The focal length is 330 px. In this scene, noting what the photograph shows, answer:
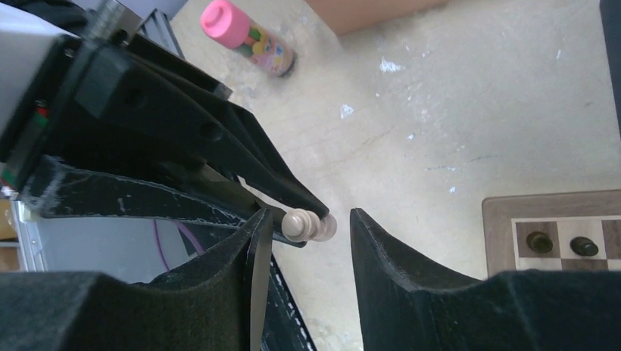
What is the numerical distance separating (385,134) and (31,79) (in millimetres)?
319

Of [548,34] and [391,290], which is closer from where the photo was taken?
[391,290]

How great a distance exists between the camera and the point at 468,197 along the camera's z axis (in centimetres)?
32.7

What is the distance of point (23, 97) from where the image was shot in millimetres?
108

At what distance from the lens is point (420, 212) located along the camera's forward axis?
0.348 meters

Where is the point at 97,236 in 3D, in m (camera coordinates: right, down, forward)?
(-0.399, 0.114, 0.613)

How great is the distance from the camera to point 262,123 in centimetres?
45.6

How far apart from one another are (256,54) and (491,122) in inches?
10.42

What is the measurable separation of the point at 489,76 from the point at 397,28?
0.117 metres

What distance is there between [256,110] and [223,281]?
414mm

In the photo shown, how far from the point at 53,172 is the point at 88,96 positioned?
2.9 centimetres

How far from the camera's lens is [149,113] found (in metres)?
0.117

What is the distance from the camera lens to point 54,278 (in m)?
0.034

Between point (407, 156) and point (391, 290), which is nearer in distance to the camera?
point (391, 290)

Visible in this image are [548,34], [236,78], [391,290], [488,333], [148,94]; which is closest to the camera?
[488,333]

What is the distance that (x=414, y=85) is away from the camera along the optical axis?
362 millimetres

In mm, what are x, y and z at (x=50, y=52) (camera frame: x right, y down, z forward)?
(-85, -40, 108)

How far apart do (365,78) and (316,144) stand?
0.098 meters

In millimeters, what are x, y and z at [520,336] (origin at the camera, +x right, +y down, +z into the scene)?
(21, 16, 32)

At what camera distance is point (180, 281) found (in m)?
0.068

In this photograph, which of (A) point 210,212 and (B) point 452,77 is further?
(B) point 452,77

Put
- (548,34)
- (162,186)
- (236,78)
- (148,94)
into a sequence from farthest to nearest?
(236,78), (548,34), (162,186), (148,94)

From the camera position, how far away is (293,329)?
0.405 m
